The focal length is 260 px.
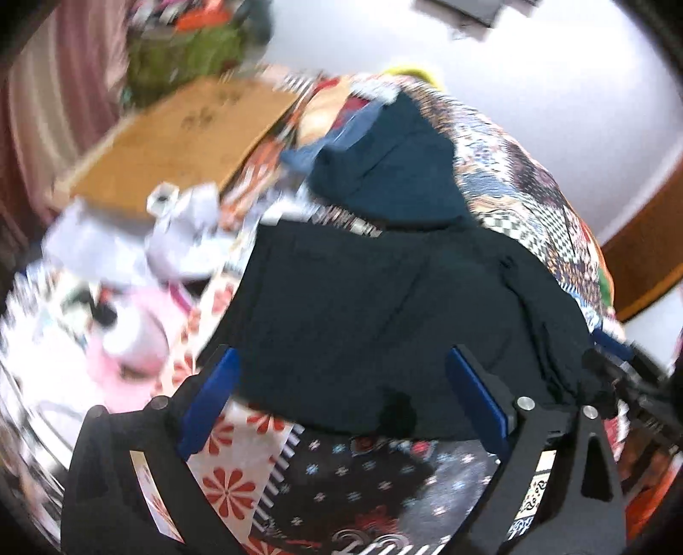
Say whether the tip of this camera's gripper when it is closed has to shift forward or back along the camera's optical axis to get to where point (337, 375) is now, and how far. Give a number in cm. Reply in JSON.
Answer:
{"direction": "forward", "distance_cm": 4.5}

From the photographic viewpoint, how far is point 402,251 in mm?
257

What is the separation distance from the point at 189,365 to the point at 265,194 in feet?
0.966

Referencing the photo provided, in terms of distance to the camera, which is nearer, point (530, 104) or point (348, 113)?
point (348, 113)

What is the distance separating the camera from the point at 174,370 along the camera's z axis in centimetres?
17.9

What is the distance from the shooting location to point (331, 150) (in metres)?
0.346

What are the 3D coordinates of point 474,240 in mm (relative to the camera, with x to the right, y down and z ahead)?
(152, -40, 276)

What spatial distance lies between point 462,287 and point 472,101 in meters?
1.513

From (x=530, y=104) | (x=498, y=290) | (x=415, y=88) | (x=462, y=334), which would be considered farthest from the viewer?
(x=530, y=104)

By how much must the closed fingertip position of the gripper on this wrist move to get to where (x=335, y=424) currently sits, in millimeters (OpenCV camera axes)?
(-5, 62, 20)

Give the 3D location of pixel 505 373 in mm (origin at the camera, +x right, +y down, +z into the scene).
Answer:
(123, 74, 161)

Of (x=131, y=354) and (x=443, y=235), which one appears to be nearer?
(x=131, y=354)

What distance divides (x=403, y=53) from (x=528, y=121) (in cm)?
85.1

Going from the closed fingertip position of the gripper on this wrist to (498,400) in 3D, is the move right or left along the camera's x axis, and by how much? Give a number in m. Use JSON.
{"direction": "right", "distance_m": 0.049}

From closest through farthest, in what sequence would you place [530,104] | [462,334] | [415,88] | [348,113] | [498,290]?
[462,334] < [498,290] < [348,113] < [415,88] < [530,104]

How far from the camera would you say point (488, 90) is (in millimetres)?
1040

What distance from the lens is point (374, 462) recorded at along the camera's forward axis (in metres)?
0.129

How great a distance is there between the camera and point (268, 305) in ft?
0.686

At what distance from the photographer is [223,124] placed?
16.46 inches

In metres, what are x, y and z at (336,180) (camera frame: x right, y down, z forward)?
(-0.009, -0.128, 0.338)

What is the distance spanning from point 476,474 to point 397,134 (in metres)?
0.480

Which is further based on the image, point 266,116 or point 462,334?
point 266,116

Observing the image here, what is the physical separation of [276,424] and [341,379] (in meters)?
0.058

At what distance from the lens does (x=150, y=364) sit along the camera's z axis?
0.763 feet

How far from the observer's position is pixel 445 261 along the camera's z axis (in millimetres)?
240

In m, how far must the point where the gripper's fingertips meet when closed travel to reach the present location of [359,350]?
0.064

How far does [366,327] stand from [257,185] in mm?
326
